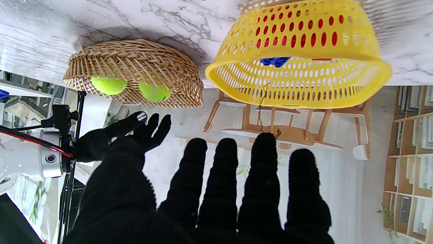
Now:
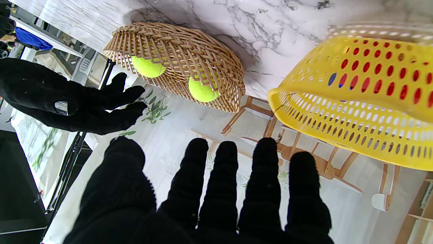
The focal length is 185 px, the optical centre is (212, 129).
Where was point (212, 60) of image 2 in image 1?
[160, 62]
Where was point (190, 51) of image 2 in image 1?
[137, 59]
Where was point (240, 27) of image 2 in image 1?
[173, 27]
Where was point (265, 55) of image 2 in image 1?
[205, 46]
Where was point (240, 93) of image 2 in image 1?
[198, 86]
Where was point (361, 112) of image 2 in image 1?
[299, 72]
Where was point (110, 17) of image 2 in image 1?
[62, 48]
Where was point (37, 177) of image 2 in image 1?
[37, 228]
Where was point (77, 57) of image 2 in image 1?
[48, 99]
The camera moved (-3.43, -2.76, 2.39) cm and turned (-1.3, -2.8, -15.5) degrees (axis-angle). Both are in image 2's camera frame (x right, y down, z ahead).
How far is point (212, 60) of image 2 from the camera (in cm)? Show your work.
Same point in image 1: (160, 62)
Lens distortion: small
Without the rotation = (160, 62) rotated by (1.3, 2.8, 15.5) degrees = (189, 48)
Shift in x = 189 − 212 = -23 px
Pixels from centre = 189 − 212 = -23 px
Depth = (focal length × move right − pixels from centre × move ahead) ÷ shift = (185 × (-3.43) − (-23) × 2.39) ÷ (-23) = (-634.55 − (-54.97)) ÷ (-23) = -579.58 ÷ (-23) = 25.2 cm
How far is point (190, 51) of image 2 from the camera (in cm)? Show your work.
Same point in image 1: (137, 59)
Lens distortion: small
Without the rotation = (137, 59) rotated by (1.3, 2.8, 15.5) degrees = (168, 39)
Shift in x = 168 − 190 = -22 px
Pixels from centre = 168 − 212 = -44 px
Depth = (focal length × move right − pixels from centre × move ahead) ÷ shift = (185 × (-3.43) − (-44) × 2.39) ÷ (-22) = (-634.55 − (-105.16)) ÷ (-22) = -529.39 ÷ (-22) = 24.1 cm
